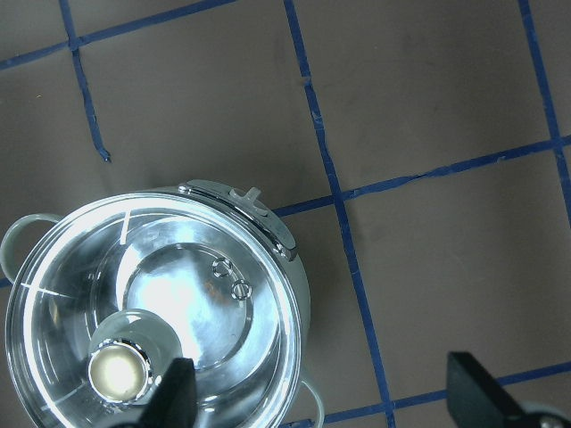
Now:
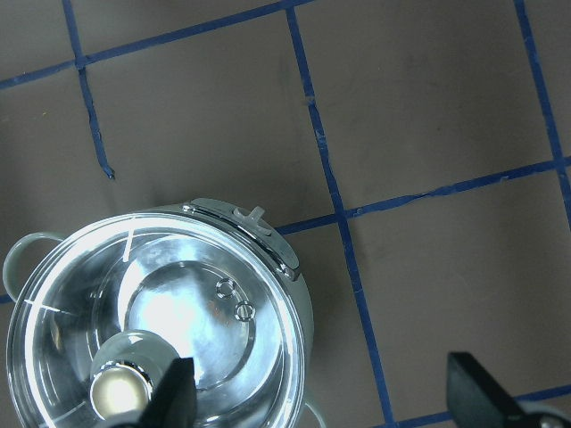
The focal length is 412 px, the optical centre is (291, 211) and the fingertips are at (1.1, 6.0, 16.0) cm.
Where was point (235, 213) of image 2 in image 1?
[231, 194]
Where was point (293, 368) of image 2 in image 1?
[290, 347]
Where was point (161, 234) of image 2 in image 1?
[157, 214]
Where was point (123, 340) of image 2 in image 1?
[121, 319]
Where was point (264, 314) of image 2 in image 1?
[261, 293]
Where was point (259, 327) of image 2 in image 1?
[256, 307]
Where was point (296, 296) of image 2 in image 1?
[293, 276]
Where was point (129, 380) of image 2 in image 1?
[126, 357]
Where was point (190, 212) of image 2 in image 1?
[186, 193]
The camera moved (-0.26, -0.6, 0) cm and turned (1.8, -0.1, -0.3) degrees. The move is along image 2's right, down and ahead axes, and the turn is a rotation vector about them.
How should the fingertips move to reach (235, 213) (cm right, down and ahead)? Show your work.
Match in image 1: (231, 194)
Lens distortion: small
Without the rotation = (231, 194) rotated by (-1.8, 0.1, 0.3) degrees = (232, 207)
Disparity in y = 207 − 213 = -6 px, too small to triangulate
Estimated depth ≈ 37.4 cm
Right of the camera = (x − centre x) × depth / focal length = (235 − 291) × 37.4 / 412 = -5.1 cm
Down from the camera = (y − centre y) × depth / focal length = (213 − 211) × 37.4 / 412 = 0.2 cm
Offset = (right, down, depth) − fingertips = (-5.1, 0.2, 37.4) − (1.1, 6.0, 16.0) = (-6.2, -5.8, 21.4) cm
Is that point where the fingertips would close? no
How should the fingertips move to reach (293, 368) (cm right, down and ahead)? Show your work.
Match in image 1: (290, 347)
Lens distortion: small
Without the rotation = (290, 347) rotated by (-1.8, 0.1, 0.3) degrees = (290, 362)
Disparity in y = 362 − 368 = -6 px, too small to triangulate
Estimated depth ≈ 33.0 cm
Right of the camera = (x − centre x) × depth / focal length = (293 − 291) × 33.0 / 412 = 0.2 cm
Down from the camera = (y − centre y) × depth / focal length = (368 − 211) × 33.0 / 412 = 12.6 cm
Offset = (right, down, depth) − fingertips = (0.2, 12.6, 33.0) − (1.1, 6.0, 16.0) = (-0.9, 6.6, 17.0) cm
Is that point where the fingertips would close? no
